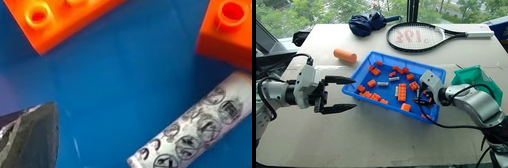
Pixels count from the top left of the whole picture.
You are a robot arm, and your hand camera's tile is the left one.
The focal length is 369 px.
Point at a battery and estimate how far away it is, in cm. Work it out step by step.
Position in the image: (195, 131)
Edges: (184, 114), (211, 146)
Apparent size = sqrt((211 - 184)^2 + (146 - 114)^2) = 42 px
Real size ≈ 1.4 cm
Distance from the camera = focal length * real size / apparent size = 369 * 1.4 / 42 = 12.3 cm
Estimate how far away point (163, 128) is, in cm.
12.9
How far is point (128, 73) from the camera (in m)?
0.13
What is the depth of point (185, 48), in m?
0.14
